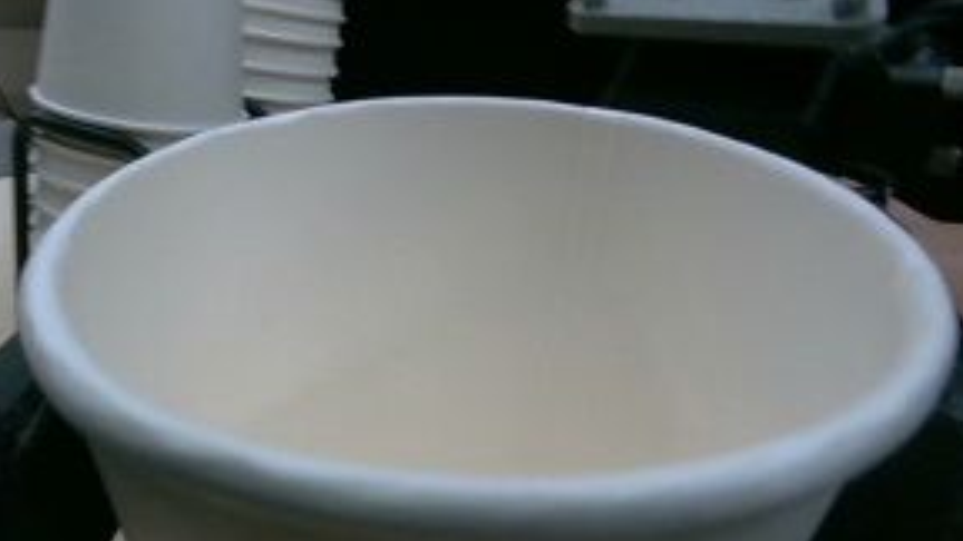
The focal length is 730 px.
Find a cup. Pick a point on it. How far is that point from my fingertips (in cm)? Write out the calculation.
Where the fingertips would meet: pixel (443, 309), depth ≈ 11.4 cm
Cup: pixel (476, 412), depth ≈ 12.5 cm
Ahead = object depth − fingertip depth = 12.5 − 11.4 = 1.1 cm
Right of the fingertips ≈ 0.7 cm
Down from the fingertips ≈ 1.9 cm
Straight-line distance = √(ahead² + right² + down²) = √(1.1² + 0.7² + 1.9²) = 2.3 cm
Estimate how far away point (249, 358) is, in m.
0.103
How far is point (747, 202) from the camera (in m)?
0.086
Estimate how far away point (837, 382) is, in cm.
6.8
